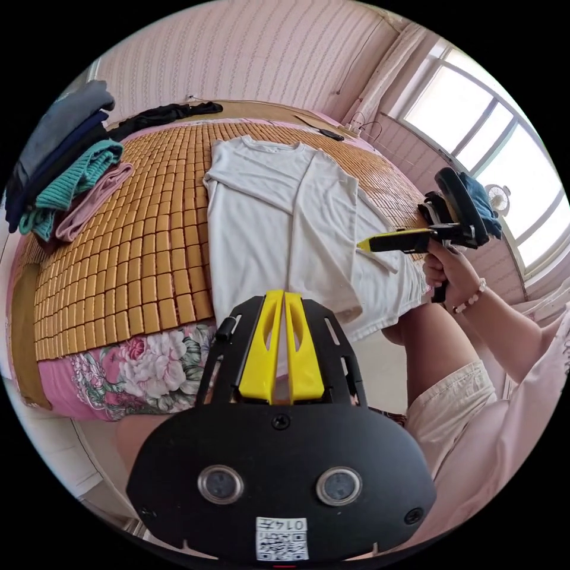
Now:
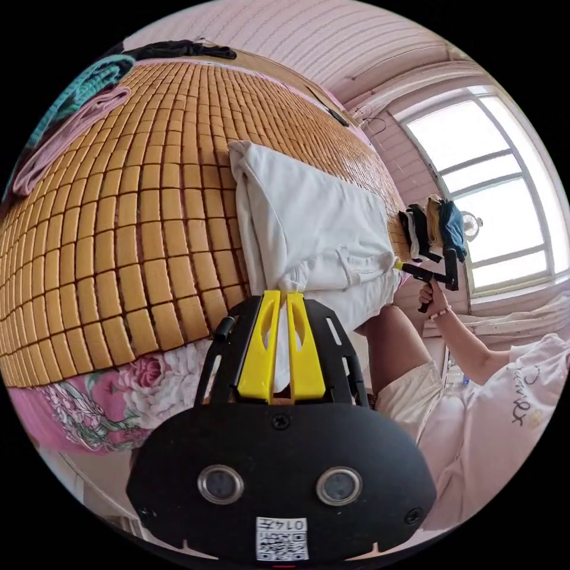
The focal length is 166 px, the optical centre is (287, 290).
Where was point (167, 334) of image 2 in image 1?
[150, 322]
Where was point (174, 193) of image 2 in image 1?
[165, 234]
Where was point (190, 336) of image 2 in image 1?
[164, 325]
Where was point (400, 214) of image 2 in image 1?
[419, 207]
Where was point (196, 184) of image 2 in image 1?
[179, 225]
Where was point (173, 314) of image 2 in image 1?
[156, 309]
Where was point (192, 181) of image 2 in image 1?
[177, 224]
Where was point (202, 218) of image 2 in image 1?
[183, 247]
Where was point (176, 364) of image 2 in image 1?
[154, 345]
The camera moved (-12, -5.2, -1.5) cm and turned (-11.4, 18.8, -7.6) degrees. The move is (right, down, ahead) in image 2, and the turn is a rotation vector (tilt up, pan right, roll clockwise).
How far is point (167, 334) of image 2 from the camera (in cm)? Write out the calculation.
Same point in image 1: (150, 322)
Lens distortion: too large to triangulate
Depth ≈ 12.2 cm
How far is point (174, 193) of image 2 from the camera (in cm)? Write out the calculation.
Same point in image 1: (165, 234)
Lens distortion: too large to triangulate
Depth ≈ 14.0 cm
